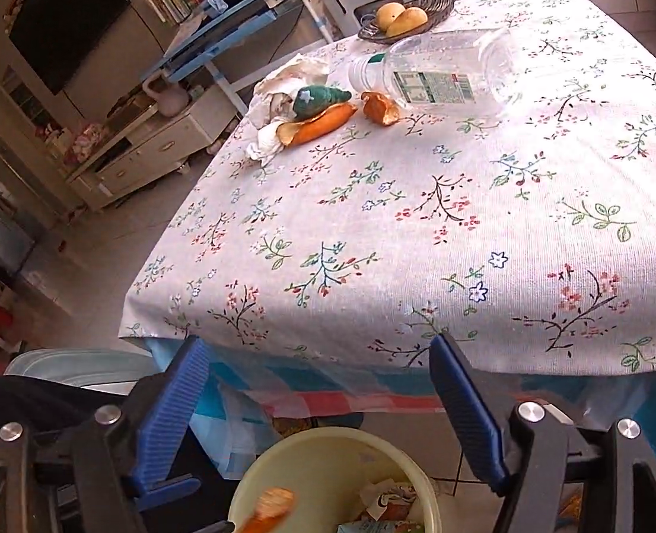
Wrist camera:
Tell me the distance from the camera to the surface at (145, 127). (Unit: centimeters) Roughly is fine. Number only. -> 166
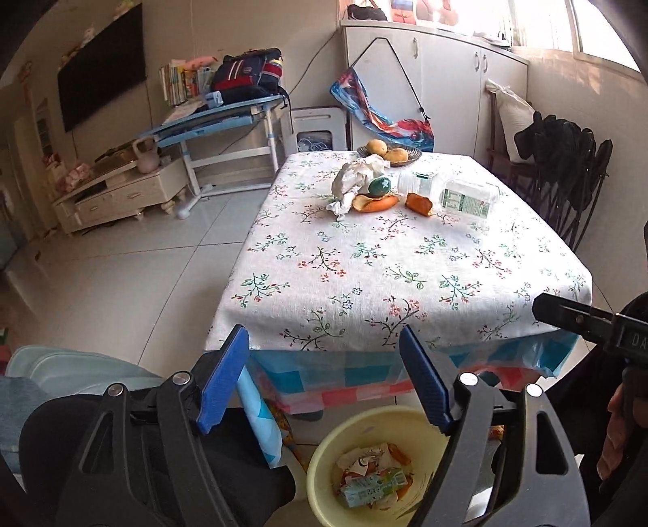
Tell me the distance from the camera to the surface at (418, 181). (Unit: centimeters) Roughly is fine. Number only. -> 34
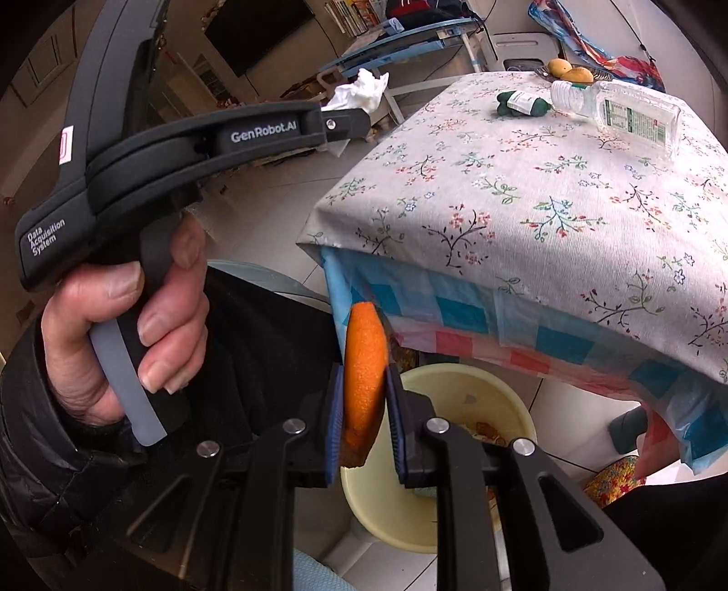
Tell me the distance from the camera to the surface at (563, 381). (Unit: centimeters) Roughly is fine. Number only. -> 28
